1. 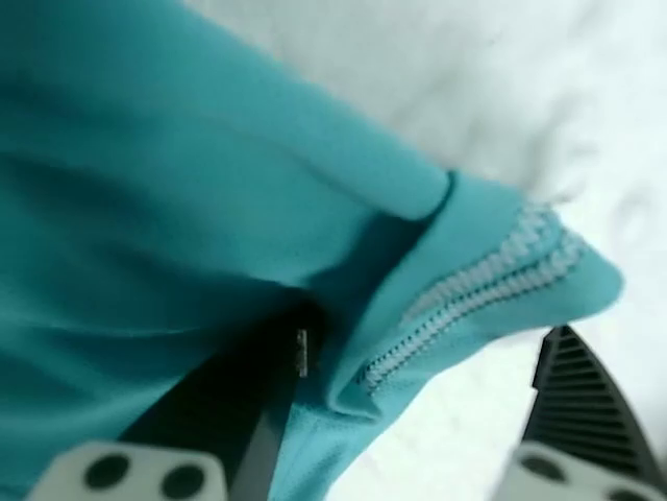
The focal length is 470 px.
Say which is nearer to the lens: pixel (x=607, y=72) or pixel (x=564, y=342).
Pixel (x=607, y=72)

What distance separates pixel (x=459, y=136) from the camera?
Around 0.088 m

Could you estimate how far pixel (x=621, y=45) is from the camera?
Around 0.077 m

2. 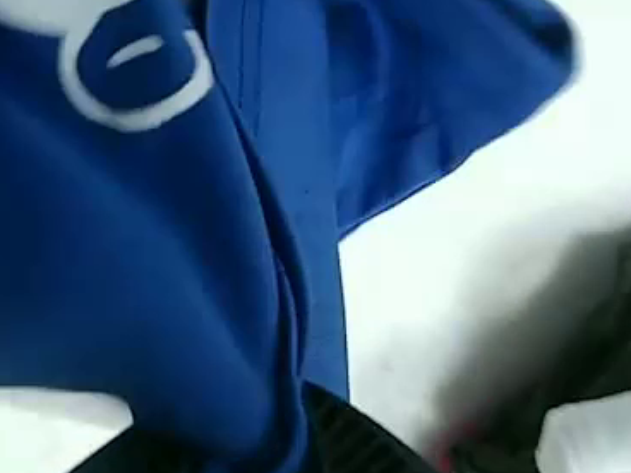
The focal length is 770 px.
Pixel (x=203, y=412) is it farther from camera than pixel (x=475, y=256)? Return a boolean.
False

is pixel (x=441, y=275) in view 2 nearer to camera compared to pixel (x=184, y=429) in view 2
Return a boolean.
False

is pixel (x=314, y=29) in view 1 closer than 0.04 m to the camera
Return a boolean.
False

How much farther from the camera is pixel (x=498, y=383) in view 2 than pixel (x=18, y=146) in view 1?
0.160 m

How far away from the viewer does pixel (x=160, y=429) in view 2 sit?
Around 0.120 m

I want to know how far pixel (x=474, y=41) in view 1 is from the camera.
Around 0.079 m

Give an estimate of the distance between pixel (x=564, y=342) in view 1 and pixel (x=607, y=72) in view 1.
Around 0.058 m

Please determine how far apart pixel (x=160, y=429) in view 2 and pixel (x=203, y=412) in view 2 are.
Around 0.008 m

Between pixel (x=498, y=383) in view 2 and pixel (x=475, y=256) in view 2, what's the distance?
Around 0.044 m

